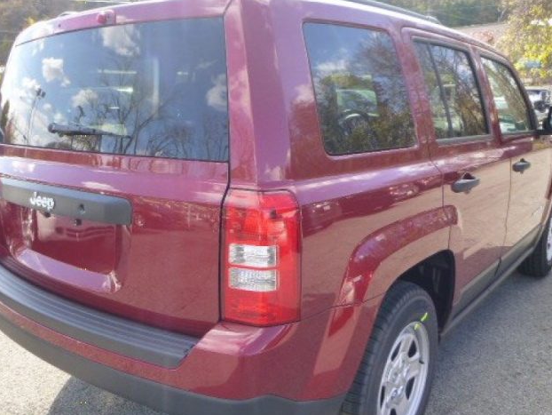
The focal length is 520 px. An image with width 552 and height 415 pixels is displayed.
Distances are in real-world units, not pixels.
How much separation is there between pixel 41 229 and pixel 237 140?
1.10 m

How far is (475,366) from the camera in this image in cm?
329

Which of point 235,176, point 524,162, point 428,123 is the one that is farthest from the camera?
point 524,162

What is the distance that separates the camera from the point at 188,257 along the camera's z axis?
70.6 inches

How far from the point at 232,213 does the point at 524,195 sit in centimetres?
281

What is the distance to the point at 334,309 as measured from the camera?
6.08ft

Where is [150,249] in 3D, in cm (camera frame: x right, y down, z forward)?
(-45, 15, 187)

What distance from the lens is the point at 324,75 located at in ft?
6.47

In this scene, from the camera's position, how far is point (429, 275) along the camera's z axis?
273 cm

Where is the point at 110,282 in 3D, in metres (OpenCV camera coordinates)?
(-0.65, 0.29, 2.01)

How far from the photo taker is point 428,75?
2612 mm

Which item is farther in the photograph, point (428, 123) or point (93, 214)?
point (428, 123)

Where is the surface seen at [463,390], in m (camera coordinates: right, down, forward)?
(1.08, 1.05, 3.03)

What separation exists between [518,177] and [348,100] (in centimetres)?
202

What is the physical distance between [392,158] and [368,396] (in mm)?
983

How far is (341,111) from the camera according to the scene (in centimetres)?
202

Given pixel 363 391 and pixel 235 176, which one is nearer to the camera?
pixel 235 176

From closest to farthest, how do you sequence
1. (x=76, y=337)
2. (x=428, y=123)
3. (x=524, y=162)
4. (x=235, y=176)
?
(x=235, y=176) → (x=76, y=337) → (x=428, y=123) → (x=524, y=162)

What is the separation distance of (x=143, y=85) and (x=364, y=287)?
3.66 ft

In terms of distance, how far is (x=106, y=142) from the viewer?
2.01 metres

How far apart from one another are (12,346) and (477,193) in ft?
10.00

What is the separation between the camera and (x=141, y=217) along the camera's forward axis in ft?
6.10

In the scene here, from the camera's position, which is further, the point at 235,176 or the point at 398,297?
the point at 398,297
